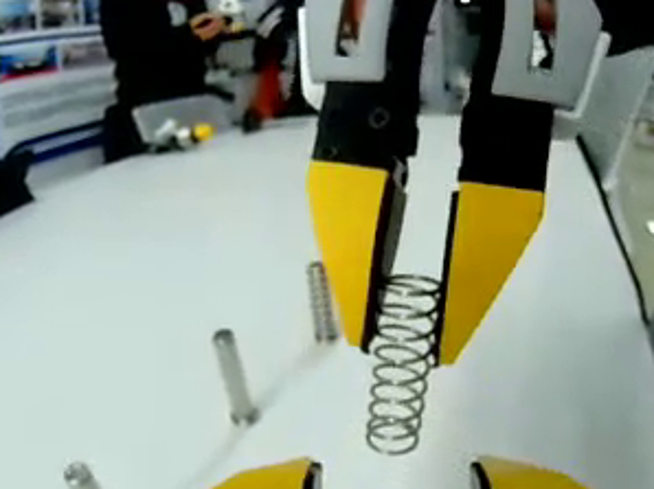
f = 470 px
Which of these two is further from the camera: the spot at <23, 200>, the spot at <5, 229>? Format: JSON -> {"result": "spot at <23, 200>"}
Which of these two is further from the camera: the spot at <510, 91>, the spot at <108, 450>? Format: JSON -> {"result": "spot at <108, 450>"}
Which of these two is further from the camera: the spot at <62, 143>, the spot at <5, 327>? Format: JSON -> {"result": "spot at <62, 143>"}
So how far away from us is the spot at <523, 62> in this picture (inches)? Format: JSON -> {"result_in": 3.9}
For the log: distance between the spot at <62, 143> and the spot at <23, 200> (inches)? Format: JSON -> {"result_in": 60.1}
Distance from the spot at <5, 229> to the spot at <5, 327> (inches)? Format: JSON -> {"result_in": 17.4}
